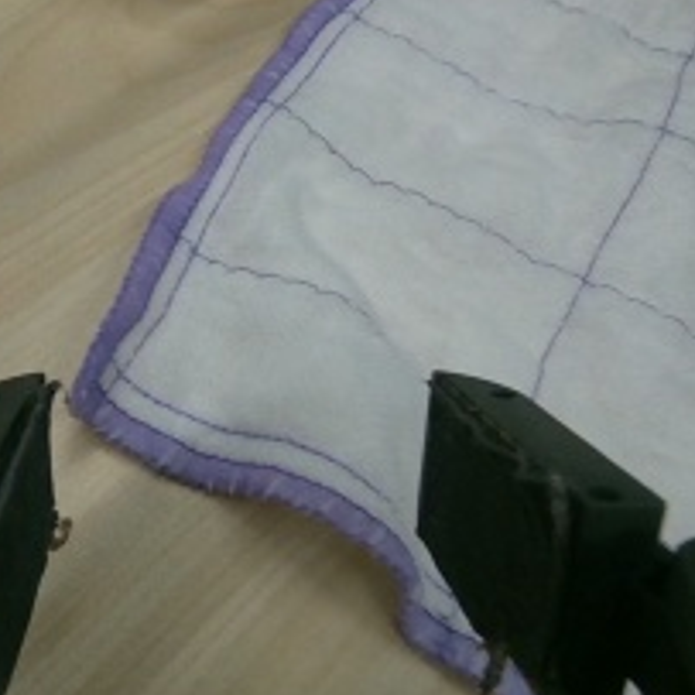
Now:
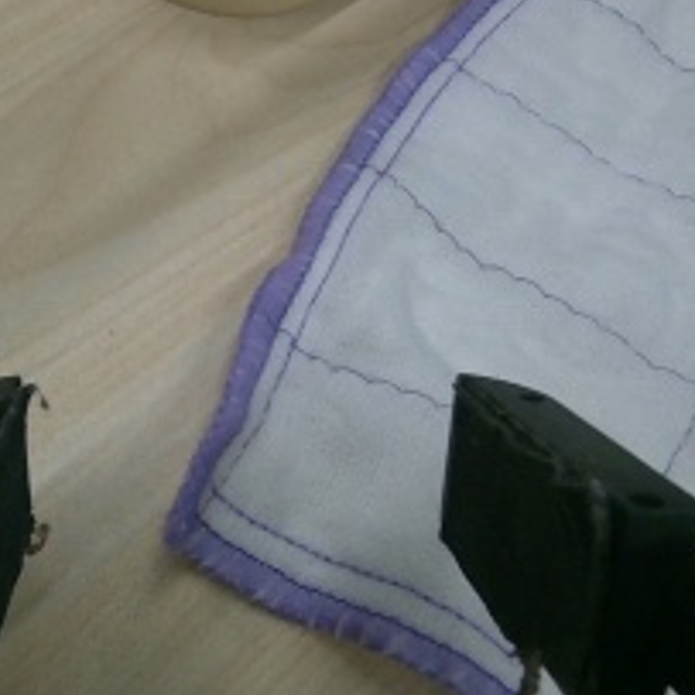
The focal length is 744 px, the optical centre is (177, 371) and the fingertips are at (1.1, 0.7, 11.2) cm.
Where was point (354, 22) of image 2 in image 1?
out of view
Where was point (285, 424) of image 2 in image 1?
[185, 316]
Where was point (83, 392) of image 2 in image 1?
[7, 297]
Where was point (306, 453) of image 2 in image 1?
[204, 339]
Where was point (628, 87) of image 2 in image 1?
[515, 26]
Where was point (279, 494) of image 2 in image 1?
[179, 375]
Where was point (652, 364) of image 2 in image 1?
[532, 260]
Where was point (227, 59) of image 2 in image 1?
[143, 22]
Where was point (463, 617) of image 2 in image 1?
[336, 461]
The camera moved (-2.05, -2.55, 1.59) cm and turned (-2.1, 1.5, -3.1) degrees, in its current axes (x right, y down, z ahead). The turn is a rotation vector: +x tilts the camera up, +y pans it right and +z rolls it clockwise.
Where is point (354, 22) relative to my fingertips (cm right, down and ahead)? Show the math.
In image 1: out of view, so can't triangulate
Estimated depth ≈ 17.7 cm
Right of the camera = (x - centre x) × depth / focal length = (354 - 177) × 17.7 / 744 = 4.2 cm
Down from the camera = (y - centre y) × depth / focal length = (22 - 371) × 17.7 / 744 = -8.3 cm
Offset = (right, down, depth) - fingertips = (4.2, -8.3, 17.7) - (1.1, 0.7, 11.2) = (3.1, -9.0, 6.5) cm
Between the fingers? no
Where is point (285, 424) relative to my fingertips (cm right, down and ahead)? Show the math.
In image 1: (185, 316)
Lens distortion: small
Corrected for the turn = (185, 316) rotated by (2.1, -1.5, 3.1) degrees = (169, 288)
Parallax in y = 288 - 424 = -136 px
Pixels from centre = 288 - 371 = -83 px
Depth = (focal length × move down - pixels from centre × move ahead) / parallax = (744 × (-2.55) - (-83) × 1.59) / (-136) = (-1897.2 - (-131.97)) / (-136) = -1765.23 / (-136) = 13.0 cm
Right of the camera = (x - centre x) × depth / focal length = (285 - 177) × 13.0 / 744 = 1.9 cm
Down from the camera = (y - centre y) × depth / focal length = (424 - 371) × 13.0 / 744 = 0.9 cm
Offset = (right, down, depth) - fingertips = (1.9, 0.9, 13.0) - (1.1, 0.7, 11.2) = (0.8, 0.2, 1.8) cm
Between the fingers? no
